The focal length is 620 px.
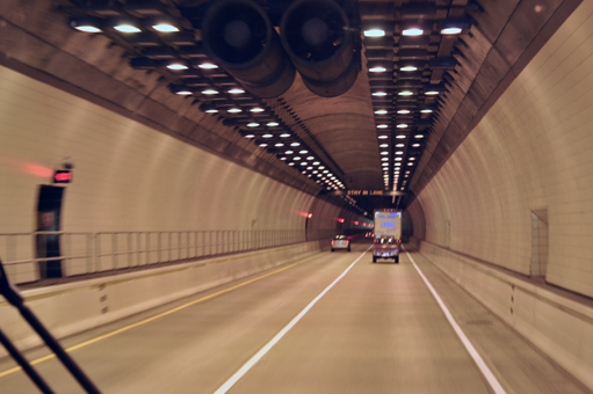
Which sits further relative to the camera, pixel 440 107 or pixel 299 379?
pixel 440 107

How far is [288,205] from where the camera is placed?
52.7 meters

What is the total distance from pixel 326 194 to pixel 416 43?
46.9 m

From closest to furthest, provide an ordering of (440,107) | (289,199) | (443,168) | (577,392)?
(577,392)
(440,107)
(443,168)
(289,199)

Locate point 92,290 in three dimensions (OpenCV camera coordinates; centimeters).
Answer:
(-461, 211, 1422)

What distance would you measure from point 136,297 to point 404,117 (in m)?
12.8

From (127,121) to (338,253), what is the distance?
41552mm

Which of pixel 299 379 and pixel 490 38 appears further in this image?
pixel 490 38

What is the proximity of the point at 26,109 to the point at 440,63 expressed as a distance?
10301mm

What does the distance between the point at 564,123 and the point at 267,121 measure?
47.5 feet

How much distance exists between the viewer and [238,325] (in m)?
14.2

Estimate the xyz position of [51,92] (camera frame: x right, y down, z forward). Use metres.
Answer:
(-6.00, -2.58, 15.51)

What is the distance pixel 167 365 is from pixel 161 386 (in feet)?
4.62

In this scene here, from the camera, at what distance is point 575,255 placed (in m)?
12.8

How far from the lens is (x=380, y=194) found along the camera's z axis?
58.6 meters

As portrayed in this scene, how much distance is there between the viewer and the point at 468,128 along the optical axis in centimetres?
2053

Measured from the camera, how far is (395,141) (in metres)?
31.4

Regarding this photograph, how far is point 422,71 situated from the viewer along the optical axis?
1745 cm

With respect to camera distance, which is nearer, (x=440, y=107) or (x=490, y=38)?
(x=490, y=38)

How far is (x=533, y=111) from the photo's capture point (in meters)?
13.4

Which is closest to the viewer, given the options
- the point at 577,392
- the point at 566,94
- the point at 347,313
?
the point at 577,392

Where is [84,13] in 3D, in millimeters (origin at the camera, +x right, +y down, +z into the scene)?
(-4426, -3836, 13169)

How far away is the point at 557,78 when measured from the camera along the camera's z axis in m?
11.1
